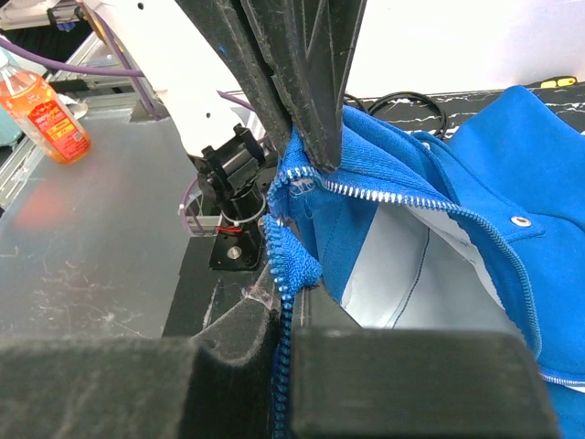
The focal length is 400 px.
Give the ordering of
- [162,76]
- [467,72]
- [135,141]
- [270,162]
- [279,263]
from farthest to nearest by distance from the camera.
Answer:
1. [135,141]
2. [467,72]
3. [270,162]
4. [162,76]
5. [279,263]

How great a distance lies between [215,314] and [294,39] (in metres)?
0.437

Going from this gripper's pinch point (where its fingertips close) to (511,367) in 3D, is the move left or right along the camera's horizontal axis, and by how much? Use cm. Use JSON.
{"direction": "right", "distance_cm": 1.7}

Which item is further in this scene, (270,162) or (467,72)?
(467,72)

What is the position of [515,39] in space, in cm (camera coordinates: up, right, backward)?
(30.5, 38.0, -65.0)

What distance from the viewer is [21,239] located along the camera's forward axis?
0.668m

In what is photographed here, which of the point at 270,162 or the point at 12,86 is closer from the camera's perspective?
the point at 270,162

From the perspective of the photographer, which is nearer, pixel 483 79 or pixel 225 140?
pixel 225 140

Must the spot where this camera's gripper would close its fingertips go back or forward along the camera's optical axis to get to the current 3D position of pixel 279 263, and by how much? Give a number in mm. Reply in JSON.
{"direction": "back", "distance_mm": 31}

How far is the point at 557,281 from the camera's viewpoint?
357 millimetres

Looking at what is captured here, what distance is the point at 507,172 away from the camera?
450mm

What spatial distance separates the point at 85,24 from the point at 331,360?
142.1 cm

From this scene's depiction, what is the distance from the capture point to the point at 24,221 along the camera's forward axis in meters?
0.696

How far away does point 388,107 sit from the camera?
0.690 meters

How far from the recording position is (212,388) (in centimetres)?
4.1

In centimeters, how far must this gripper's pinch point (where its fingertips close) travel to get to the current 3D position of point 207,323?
37.9

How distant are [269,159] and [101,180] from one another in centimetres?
37.0

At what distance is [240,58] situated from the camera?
0.121 metres

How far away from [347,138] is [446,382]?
12.5 centimetres

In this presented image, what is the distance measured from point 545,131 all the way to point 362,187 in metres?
0.417

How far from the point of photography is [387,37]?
685mm

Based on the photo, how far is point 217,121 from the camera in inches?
17.85

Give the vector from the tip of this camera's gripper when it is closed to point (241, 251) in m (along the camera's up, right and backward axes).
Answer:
(-0.024, -0.069, -0.399)

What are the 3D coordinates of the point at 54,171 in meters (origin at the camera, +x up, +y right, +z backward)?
(0.090, -0.448, -0.768)

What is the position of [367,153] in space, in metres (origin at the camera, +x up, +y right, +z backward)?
(0.024, 0.028, -0.145)

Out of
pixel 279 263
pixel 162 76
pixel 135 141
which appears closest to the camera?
pixel 279 263

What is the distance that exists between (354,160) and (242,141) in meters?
0.349
